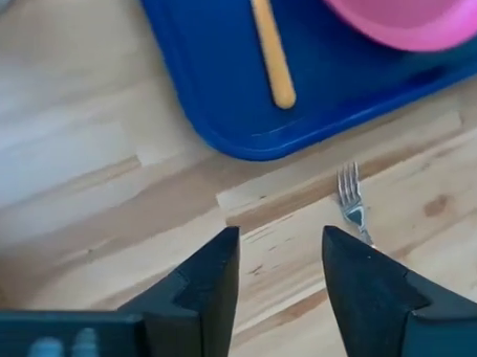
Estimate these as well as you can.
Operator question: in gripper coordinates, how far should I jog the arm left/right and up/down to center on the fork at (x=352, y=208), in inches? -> right: 3.5 inches, then down: 3.3 inches
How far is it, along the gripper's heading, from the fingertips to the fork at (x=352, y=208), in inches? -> 8.6 inches
